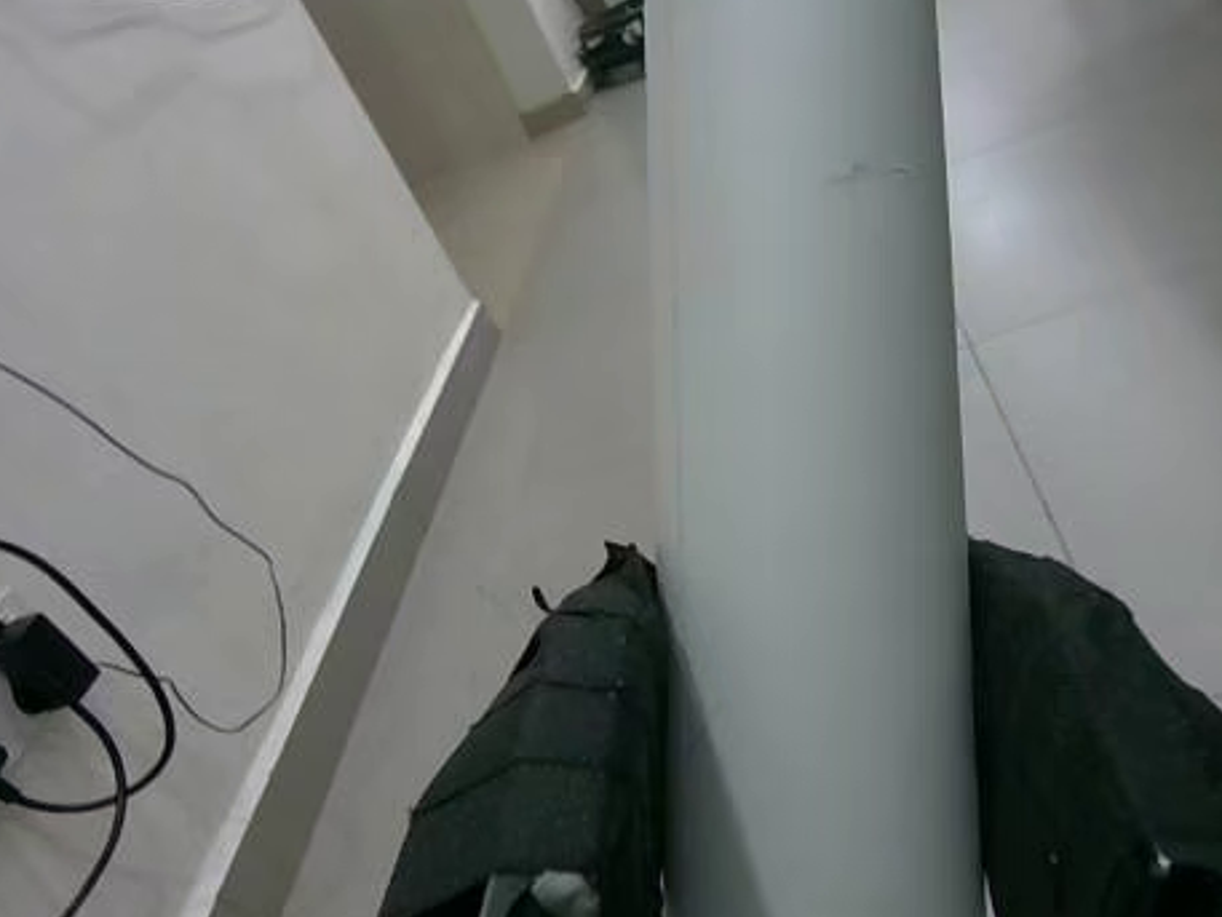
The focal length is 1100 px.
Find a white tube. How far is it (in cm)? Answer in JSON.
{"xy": [824, 891], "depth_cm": 7.9}
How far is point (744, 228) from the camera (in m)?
0.092
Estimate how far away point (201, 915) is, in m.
0.786
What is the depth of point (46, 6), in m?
0.907
